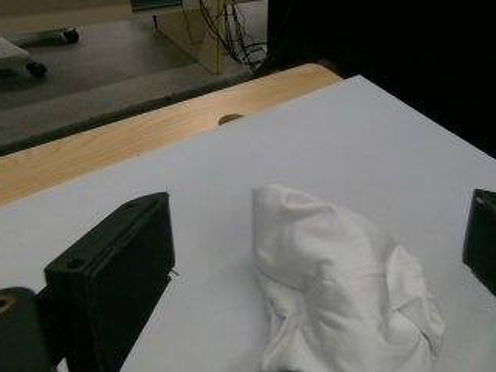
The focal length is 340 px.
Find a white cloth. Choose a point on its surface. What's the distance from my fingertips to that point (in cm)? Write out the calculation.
Where the fingertips would meet: at (312, 205), depth ≈ 11.2 cm
White cloth: at (354, 312), depth ≈ 21.0 cm
Ahead = object depth - fingertip depth = 21.0 - 11.2 = 9.8 cm
Right of the fingertips ≈ 3.5 cm
Down from the fingertips ≈ 7.3 cm
Total distance = √(ahead² + right² + down²) = √(9.8² + 3.5² + 7.3²) = 12.7 cm
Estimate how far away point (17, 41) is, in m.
1.63
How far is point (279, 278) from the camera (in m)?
0.25
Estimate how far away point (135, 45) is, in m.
1.76
